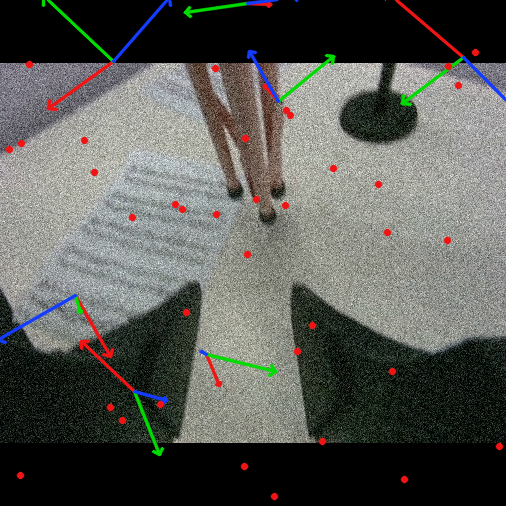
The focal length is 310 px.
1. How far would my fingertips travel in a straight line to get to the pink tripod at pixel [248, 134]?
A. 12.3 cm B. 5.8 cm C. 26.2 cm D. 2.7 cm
A
